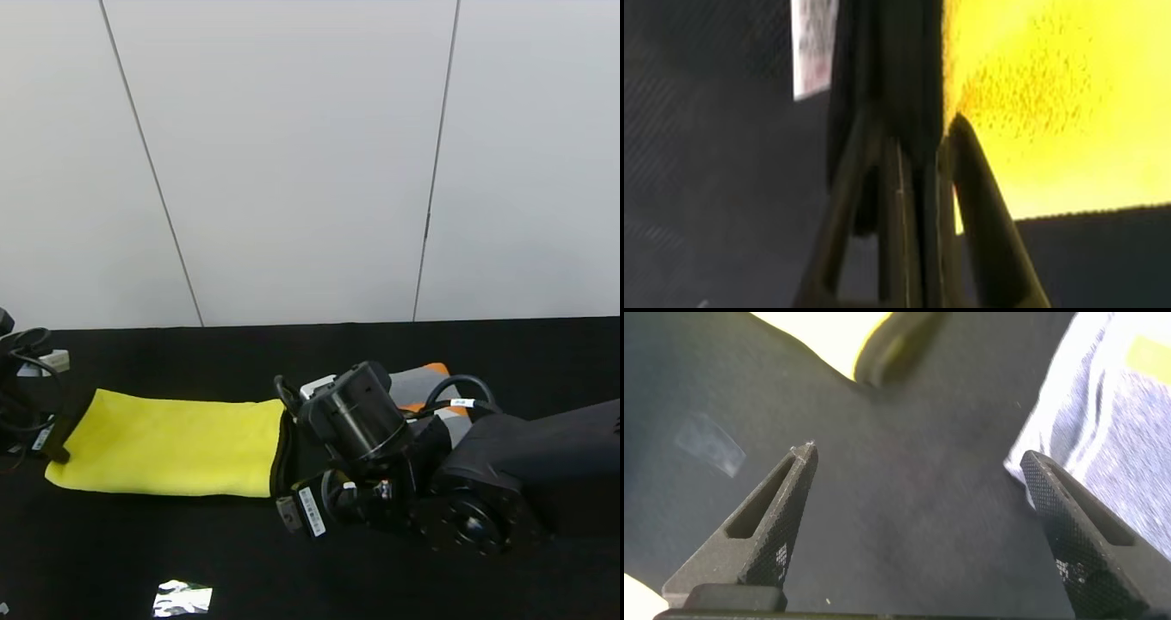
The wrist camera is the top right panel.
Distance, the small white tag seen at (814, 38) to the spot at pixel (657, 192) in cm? About 6.4 cm.
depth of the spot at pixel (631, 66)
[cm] About 14.4 cm.
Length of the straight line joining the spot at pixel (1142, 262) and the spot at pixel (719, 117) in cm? About 14.4 cm.
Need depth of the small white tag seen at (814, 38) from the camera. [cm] About 14.7 cm.
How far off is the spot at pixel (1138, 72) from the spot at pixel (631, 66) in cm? About 13.2 cm.
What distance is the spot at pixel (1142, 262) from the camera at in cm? About 20.1 cm.
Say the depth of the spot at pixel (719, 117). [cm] About 15.4 cm.
